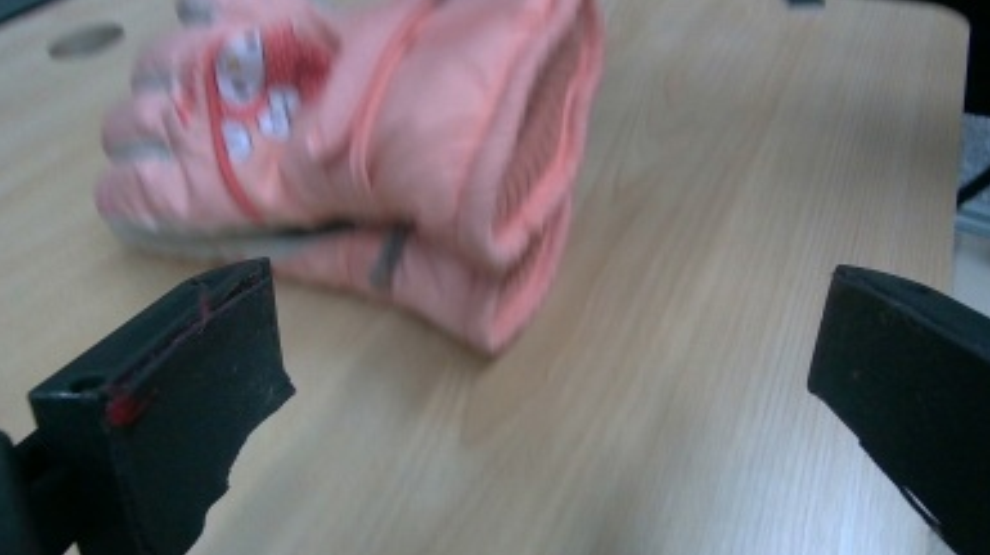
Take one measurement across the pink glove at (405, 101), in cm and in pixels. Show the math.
True size: about 16.1 cm
Edge pixels: (137, 69), (584, 123)
Apparent size = sqrt((584 - 137)^2 + (123 - 69)^2) = 450 px
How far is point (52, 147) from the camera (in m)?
0.304
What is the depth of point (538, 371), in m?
0.193
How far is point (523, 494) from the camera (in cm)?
16.6
